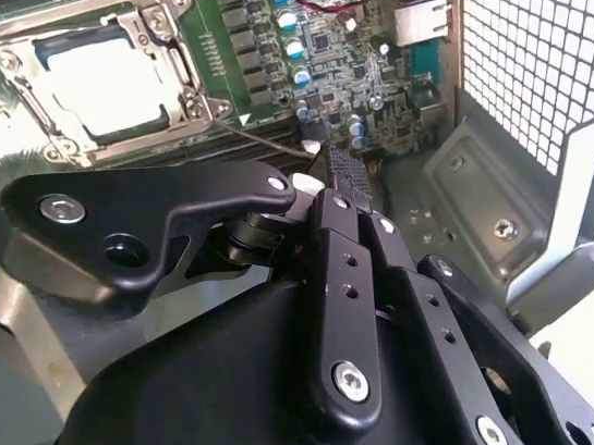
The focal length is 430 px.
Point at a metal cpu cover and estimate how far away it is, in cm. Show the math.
Position in the image: (99, 66)
Opposite edges: (76, 1), (122, 154)
Size in pixels = sqrt((122 - 76)^2 + (154 - 1)^2) = 160 px
Real size: about 7.7 cm
Distance = focal length * real size / size in pixels = 430 * 7.7 / 160 = 20.7 cm
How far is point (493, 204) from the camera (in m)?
0.17
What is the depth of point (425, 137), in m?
0.26
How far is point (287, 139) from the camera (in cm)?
24.4
